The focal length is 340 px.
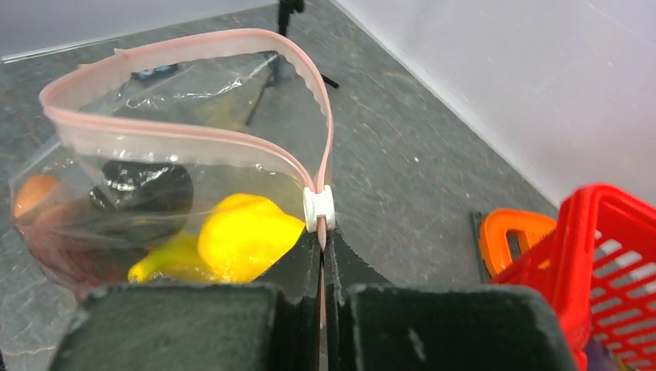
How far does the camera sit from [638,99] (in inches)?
17.12

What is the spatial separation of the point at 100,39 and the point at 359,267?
2.247 ft

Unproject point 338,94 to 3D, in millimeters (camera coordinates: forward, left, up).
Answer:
(596, -21, 164)

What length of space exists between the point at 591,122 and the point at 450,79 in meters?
0.241

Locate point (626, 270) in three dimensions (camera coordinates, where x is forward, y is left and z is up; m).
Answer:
(0.265, -0.240, -0.067)

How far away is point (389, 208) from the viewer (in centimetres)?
48.6

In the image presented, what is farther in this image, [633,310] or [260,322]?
[633,310]

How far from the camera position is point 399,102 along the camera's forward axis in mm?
616

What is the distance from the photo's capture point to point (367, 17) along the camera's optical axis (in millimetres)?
733

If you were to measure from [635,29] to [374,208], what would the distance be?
15.42 inches

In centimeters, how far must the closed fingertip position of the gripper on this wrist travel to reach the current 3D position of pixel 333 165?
36.3

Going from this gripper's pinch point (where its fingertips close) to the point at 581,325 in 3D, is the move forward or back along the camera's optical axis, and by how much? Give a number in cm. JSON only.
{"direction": "forward", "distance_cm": 3.0}

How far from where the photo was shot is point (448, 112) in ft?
2.053

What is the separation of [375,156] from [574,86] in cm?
30.5

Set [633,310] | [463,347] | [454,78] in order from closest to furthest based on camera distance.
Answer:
1. [463,347]
2. [633,310]
3. [454,78]

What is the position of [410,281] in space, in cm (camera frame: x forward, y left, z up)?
(43.2, -10.9, -12.3)

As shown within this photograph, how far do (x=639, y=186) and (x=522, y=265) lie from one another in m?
0.338

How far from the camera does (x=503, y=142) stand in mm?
598

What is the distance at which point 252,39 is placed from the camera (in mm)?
195

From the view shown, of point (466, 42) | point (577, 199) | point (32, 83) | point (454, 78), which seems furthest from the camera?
point (454, 78)

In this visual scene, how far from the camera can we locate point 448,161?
1.829ft

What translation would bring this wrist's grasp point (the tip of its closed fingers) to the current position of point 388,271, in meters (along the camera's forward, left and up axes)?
(0.285, -0.082, -0.094)

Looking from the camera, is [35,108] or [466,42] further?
[466,42]

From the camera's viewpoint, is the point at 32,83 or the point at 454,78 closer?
the point at 32,83

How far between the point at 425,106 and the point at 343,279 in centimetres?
59.8

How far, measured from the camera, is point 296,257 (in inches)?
3.80

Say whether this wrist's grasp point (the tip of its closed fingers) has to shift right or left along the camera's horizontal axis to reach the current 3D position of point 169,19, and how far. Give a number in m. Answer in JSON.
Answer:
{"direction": "left", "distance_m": 0.294}
